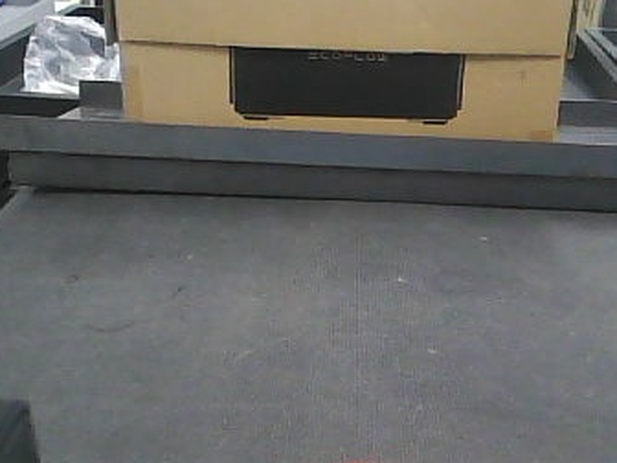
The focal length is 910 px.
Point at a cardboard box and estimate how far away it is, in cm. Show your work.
Pixel: (278, 11)
Endpoints: (116, 3), (567, 22)
Size in the image = √((567 − 116)² + (22 − 3)²) = 451 px
Real size ≈ 45.2 cm
Distance from the camera = focal length × real size / size in the image = 910 × 45.2 / 451 = 91.2 cm
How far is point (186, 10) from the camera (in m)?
0.899
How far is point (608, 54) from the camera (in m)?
1.736
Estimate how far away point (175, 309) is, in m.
0.758
